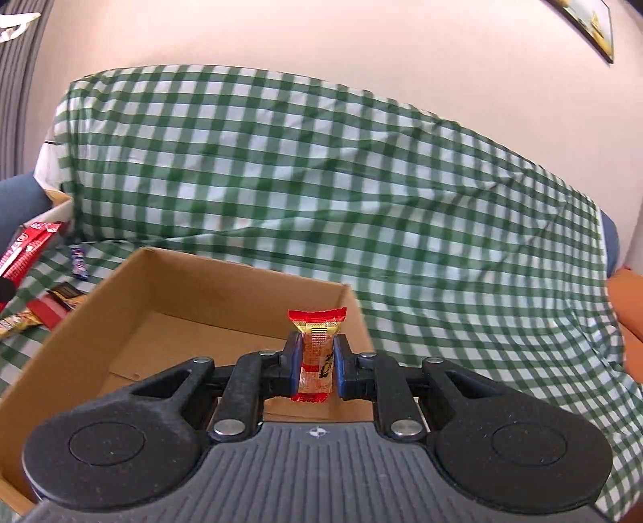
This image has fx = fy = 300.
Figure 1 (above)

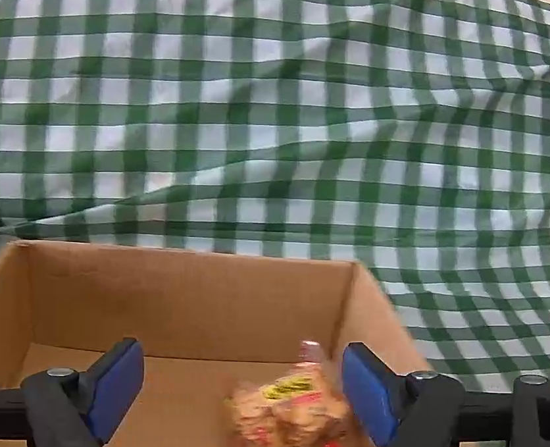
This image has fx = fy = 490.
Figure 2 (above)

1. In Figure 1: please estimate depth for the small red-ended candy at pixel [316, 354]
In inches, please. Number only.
5.4
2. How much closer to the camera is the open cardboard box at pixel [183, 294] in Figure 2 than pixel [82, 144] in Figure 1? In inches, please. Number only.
3.2
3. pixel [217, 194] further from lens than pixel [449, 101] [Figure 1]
No
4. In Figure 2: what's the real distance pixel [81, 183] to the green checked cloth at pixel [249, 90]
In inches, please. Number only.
8.9
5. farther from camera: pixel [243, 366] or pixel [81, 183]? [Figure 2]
pixel [81, 183]
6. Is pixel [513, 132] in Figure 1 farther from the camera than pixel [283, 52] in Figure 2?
Yes
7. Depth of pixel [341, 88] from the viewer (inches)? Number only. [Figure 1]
22.4
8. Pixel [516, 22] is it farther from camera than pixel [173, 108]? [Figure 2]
Yes
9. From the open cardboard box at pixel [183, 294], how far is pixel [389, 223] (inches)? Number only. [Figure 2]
14.0
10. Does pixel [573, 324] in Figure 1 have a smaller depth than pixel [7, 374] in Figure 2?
No
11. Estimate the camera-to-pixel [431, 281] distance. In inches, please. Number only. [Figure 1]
25.4
